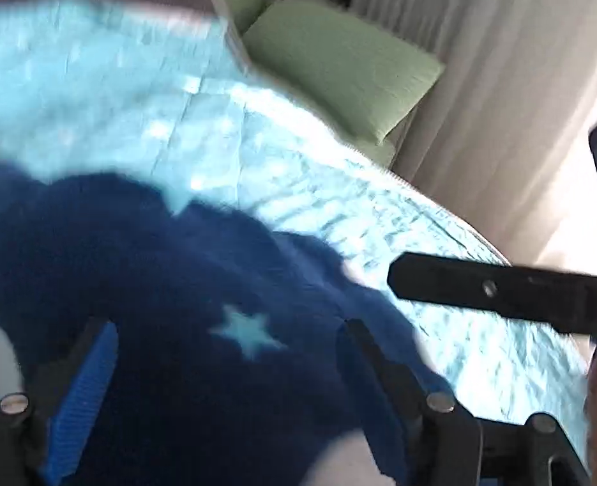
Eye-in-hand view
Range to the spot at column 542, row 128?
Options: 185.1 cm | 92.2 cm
92.2 cm
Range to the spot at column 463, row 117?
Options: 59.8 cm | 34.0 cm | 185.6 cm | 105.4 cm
105.4 cm
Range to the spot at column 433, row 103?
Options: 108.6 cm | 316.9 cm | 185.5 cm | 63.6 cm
108.6 cm
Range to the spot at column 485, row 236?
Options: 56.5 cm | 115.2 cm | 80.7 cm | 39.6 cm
115.2 cm
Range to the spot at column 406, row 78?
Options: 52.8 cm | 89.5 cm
89.5 cm
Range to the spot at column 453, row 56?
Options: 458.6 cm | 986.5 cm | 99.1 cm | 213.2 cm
99.1 cm
